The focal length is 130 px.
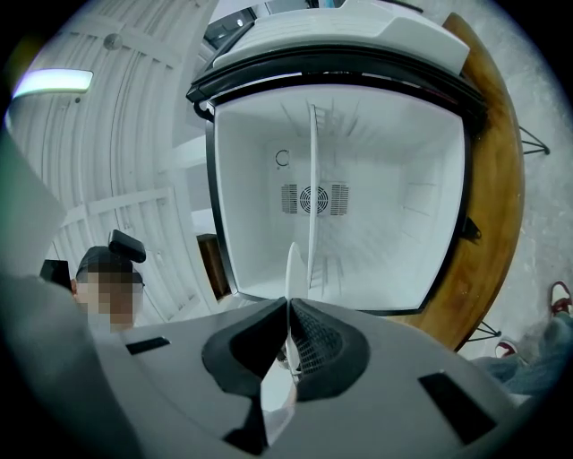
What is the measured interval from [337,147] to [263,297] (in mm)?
416

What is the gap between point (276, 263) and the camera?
1.285ft

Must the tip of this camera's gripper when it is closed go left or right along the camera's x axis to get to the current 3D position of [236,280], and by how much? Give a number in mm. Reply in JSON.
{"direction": "left", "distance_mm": 107}

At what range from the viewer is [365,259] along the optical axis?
1.252 ft

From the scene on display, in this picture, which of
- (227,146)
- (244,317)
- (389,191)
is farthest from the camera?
(389,191)

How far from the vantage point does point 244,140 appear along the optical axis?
0.25 meters

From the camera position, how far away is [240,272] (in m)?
0.28

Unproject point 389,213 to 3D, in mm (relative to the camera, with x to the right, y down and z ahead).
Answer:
(292, -52, 335)

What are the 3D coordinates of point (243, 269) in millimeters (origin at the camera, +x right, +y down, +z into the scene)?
(-105, 86, 294)

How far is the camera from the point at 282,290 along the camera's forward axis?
28.9 centimetres

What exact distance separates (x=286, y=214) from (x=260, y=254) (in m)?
0.14

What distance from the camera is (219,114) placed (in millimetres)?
169

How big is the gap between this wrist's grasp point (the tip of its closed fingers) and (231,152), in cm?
25.0

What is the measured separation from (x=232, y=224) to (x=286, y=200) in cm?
20.1

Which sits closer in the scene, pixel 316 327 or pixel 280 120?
pixel 316 327

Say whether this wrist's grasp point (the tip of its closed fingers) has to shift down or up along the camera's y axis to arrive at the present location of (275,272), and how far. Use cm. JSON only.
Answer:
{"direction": "down", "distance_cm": 5.6}

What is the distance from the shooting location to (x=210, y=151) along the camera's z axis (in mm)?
189

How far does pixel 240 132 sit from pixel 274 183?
181 millimetres

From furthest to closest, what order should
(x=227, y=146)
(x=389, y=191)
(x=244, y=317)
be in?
(x=389, y=191) → (x=227, y=146) → (x=244, y=317)

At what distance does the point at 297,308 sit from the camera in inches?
3.50

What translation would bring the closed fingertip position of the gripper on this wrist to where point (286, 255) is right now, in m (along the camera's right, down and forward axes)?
(-0.002, 0.024, 0.320)

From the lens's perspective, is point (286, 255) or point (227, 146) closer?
point (227, 146)

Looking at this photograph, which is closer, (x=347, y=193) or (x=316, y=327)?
(x=316, y=327)

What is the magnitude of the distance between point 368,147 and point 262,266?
0.44 m

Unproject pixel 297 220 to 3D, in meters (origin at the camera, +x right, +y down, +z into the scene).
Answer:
(0.028, -0.034, 0.416)

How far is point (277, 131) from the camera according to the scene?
0.28m

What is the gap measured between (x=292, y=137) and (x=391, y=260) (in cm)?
45.8
